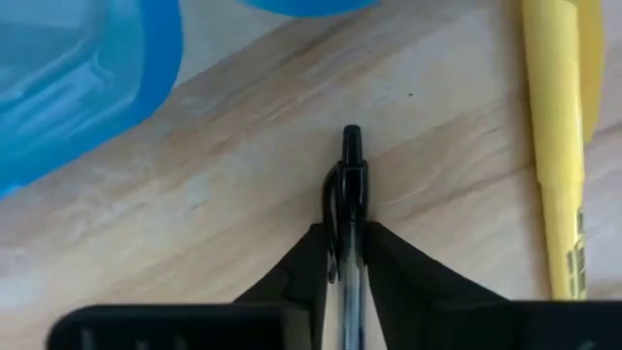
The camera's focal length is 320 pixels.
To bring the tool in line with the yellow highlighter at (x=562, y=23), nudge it right.
